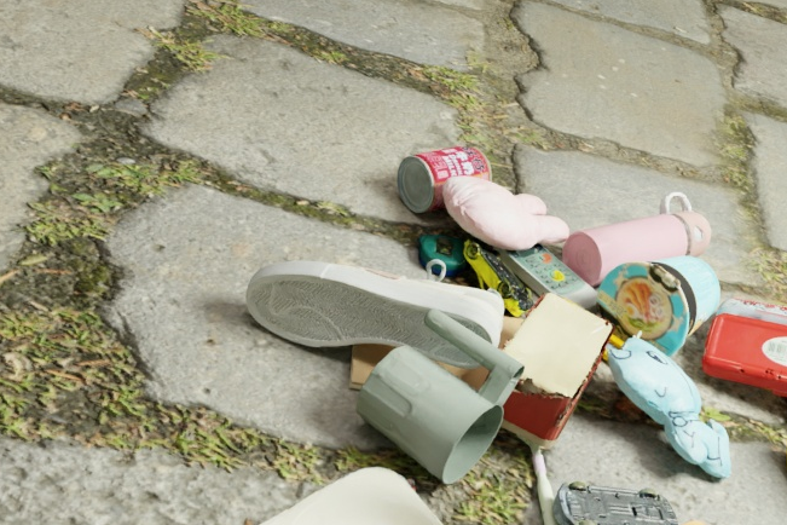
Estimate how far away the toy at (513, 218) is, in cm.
123.9
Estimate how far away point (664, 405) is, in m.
1.07
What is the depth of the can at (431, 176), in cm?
128.3
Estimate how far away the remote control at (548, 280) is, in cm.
124.2
